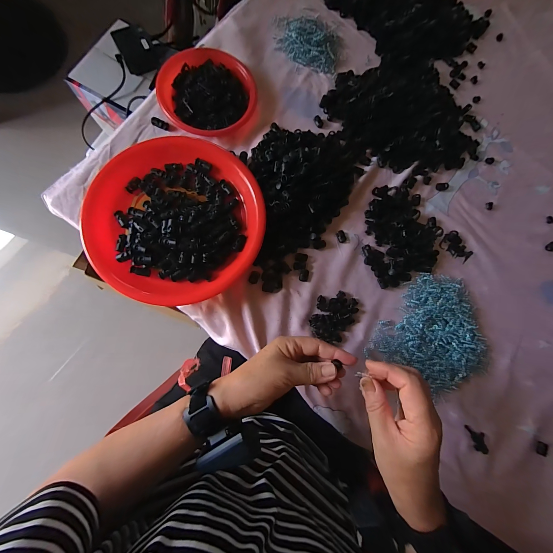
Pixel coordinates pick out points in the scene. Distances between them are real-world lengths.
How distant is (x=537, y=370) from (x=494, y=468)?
17.7cm

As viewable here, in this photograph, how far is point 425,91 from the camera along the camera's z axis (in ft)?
1.495

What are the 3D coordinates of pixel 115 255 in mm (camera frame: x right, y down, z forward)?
(-234, -30, 364)

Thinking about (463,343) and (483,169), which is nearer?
(463,343)

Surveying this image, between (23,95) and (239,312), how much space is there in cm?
145.0

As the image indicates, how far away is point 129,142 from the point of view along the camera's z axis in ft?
1.358

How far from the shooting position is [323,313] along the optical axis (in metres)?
0.409

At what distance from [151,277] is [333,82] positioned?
1.599ft

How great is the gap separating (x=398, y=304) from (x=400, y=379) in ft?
0.658

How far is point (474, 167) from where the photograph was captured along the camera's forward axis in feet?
1.597

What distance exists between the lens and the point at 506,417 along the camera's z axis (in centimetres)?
41.4

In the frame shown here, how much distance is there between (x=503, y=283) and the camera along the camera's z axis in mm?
452

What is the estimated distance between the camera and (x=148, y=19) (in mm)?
1276

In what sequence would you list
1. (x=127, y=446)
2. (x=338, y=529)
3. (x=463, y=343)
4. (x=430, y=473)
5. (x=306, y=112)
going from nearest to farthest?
(x=430, y=473)
(x=127, y=446)
(x=338, y=529)
(x=463, y=343)
(x=306, y=112)

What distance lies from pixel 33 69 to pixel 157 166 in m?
1.275

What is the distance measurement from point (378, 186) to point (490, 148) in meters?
0.257

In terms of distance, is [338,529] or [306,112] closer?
[338,529]

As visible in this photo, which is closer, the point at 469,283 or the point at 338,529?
the point at 338,529

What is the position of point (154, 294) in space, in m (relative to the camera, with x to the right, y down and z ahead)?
(-0.174, 0.026, 0.358)

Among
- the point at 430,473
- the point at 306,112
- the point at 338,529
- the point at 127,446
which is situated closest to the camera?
the point at 430,473

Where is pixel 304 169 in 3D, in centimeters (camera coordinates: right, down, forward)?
(4.4, -17.0, 39.6)

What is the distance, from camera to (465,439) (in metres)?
0.398

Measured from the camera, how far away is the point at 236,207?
0.401 meters
